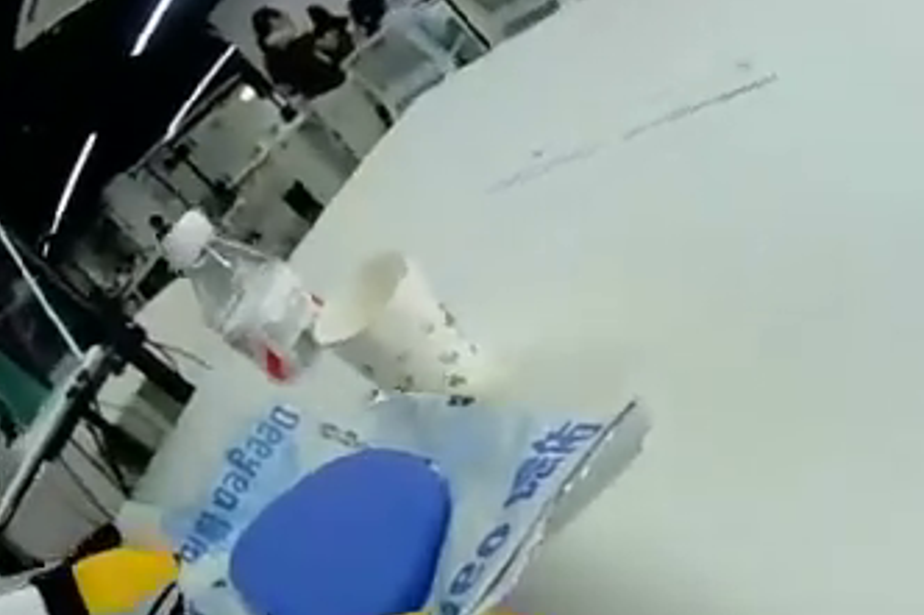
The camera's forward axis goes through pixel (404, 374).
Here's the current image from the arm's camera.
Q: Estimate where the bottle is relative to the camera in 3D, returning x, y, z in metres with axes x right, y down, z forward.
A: (-0.101, -0.030, 0.329)
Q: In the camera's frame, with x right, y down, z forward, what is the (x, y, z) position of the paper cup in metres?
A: (-0.019, -0.012, 0.288)
